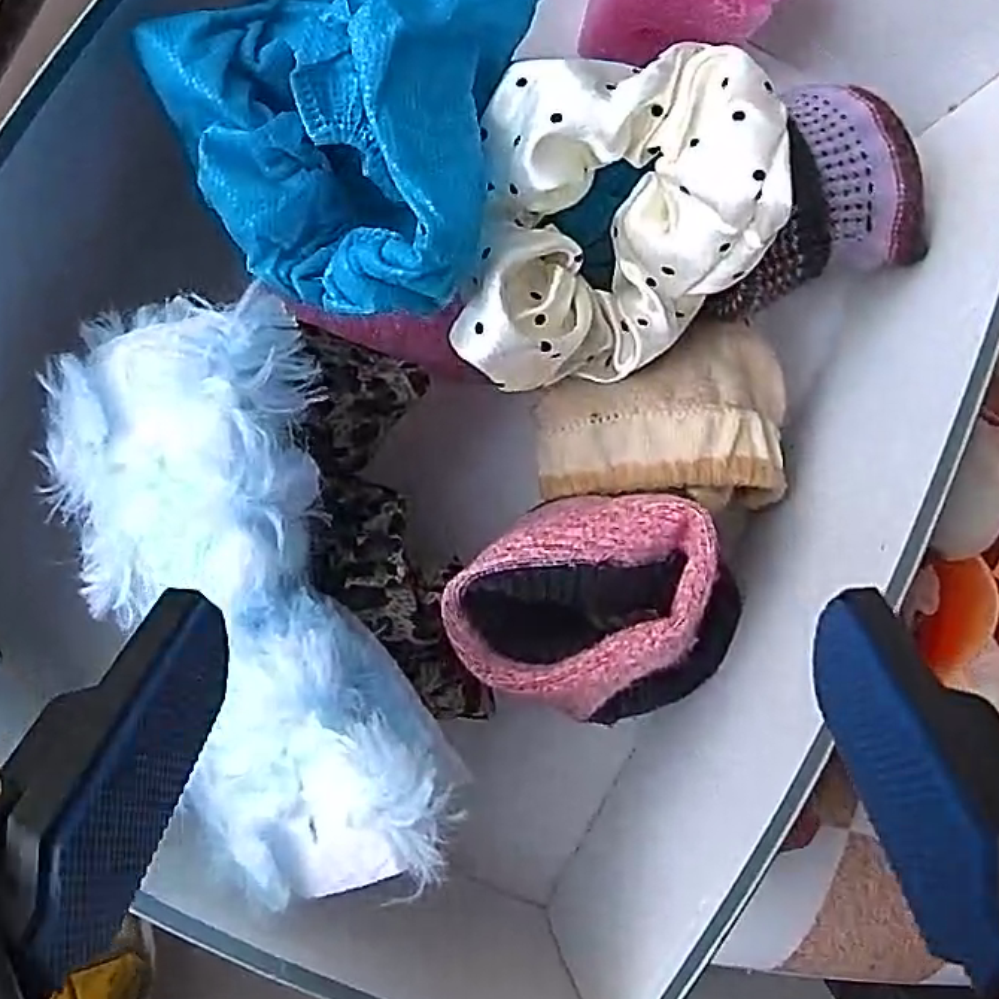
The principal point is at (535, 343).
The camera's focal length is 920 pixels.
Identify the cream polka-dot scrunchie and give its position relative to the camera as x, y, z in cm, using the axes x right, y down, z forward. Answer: [2.4, -3.2, 18.7]
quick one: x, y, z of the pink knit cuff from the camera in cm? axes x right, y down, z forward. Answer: [1.6, 5.7, 20.5]
